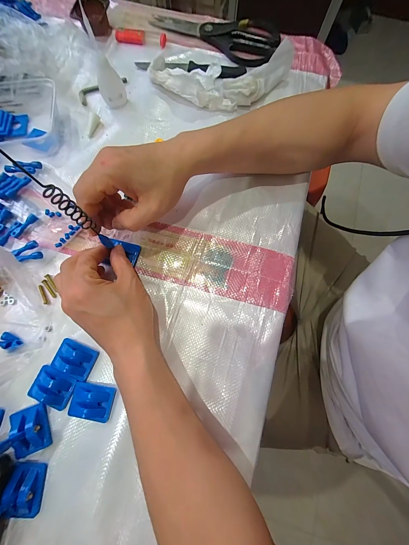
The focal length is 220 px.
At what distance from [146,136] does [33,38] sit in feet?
0.692

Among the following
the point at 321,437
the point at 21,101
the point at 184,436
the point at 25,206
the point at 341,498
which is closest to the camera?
the point at 184,436

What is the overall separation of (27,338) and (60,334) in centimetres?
3.7

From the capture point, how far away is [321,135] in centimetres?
26.8

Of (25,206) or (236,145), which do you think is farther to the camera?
(25,206)

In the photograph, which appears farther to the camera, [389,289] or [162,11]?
[162,11]

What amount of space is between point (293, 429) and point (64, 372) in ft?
1.160

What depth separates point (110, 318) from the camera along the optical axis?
0.209 m

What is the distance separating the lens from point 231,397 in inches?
9.81

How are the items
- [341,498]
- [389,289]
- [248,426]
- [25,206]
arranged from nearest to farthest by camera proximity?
[248,426] → [389,289] → [25,206] → [341,498]

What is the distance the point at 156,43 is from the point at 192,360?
20.12 inches

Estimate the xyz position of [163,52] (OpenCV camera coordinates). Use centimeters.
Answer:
(-7.0, -37.2, 38.0)

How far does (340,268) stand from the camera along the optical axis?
0.499 meters

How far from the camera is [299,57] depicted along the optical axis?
1.278ft

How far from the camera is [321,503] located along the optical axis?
3.104ft

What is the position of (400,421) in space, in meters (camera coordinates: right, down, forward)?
(0.163, 0.125, 0.187)

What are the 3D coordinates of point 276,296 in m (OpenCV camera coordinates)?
(0.089, 0.029, 0.279)

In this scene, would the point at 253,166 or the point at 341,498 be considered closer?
the point at 253,166

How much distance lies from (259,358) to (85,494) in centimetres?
22.4

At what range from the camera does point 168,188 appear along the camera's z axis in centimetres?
22.9

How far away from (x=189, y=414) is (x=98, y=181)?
236mm

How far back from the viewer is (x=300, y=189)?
1.046 ft

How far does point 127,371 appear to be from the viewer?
0.210 m
